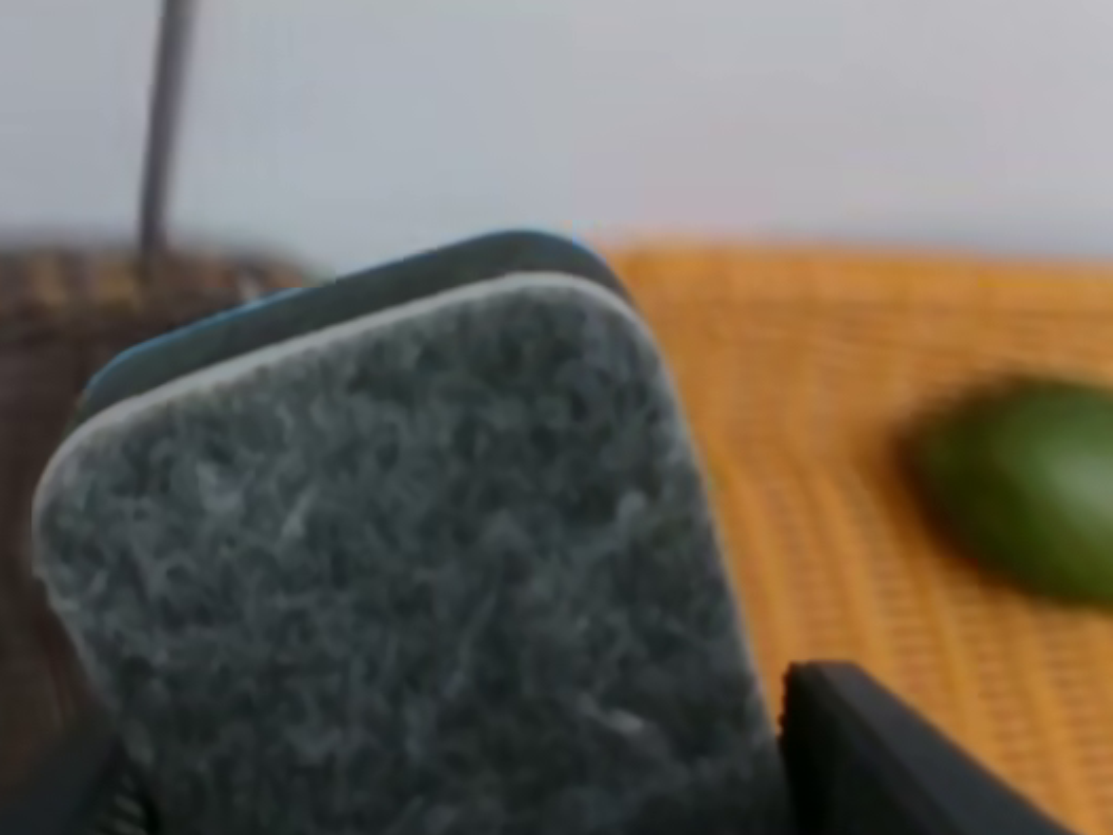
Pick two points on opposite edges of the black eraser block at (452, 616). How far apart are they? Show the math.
Real span ≈ 4.9 cm
Edge pixels: (110, 714), (716, 542)
Span in pixels = √((716 − 110)² + (714 − 542)²) = 630 px
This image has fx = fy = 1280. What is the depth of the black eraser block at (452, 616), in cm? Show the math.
Distance = focal length × real span ÷ span in pixels = 1280 × 4.9 ÷ 630 = 10.0 cm
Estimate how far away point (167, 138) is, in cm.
31.2
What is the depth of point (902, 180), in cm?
36.2
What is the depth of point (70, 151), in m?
0.311
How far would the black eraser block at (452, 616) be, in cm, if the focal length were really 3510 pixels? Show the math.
Distance = focal length × real span ÷ span in pixels = 3510 × 4.9 ÷ 630 = 27.3 cm
